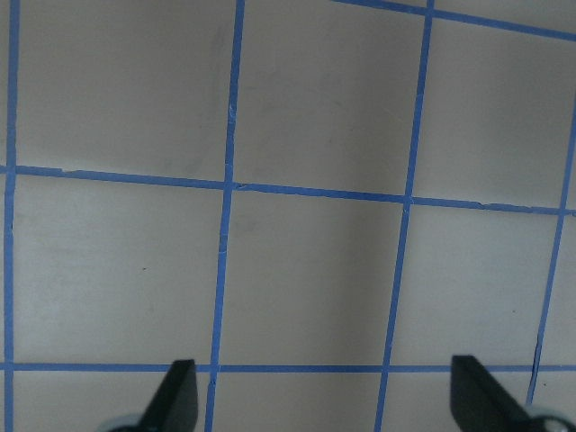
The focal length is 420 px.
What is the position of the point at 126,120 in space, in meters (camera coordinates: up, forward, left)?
(0.106, 0.475, 0.191)

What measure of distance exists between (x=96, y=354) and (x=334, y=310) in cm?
29.9

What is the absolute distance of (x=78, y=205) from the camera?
47.9 centimetres

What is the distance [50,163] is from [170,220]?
0.146m

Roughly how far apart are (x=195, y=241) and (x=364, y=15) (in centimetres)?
34.1

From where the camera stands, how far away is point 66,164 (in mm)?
471

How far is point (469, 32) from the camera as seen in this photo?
52.5 cm

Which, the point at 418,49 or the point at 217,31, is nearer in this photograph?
the point at 217,31

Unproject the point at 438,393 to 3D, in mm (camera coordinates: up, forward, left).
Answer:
(-256, 589, -206)

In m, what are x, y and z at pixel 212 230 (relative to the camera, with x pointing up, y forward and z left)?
(-0.022, 0.508, 0.098)

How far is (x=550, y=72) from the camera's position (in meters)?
0.549

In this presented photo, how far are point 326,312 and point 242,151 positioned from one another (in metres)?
0.234

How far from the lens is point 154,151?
485mm

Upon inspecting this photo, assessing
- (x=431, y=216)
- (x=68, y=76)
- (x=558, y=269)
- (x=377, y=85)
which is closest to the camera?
(x=68, y=76)

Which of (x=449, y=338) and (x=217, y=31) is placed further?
(x=449, y=338)

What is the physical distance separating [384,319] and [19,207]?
46.7 centimetres

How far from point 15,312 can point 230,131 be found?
0.329 metres

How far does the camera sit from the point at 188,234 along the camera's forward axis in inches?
19.82

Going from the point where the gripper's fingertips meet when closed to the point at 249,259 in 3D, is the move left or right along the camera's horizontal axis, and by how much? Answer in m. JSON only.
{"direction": "left", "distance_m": 0.065}

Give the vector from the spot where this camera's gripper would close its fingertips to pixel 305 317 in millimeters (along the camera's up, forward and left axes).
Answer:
(-75, 382, -5)

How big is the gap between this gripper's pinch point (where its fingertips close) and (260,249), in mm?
364

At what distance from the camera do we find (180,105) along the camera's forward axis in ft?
1.583

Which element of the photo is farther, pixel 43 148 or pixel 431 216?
pixel 431 216

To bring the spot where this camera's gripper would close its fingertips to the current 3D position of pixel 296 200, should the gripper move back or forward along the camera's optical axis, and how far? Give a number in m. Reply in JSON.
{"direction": "forward", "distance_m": 0.360}

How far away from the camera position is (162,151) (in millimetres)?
486

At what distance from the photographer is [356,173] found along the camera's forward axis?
527 millimetres

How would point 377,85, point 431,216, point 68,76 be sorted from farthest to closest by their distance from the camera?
point 431,216
point 377,85
point 68,76
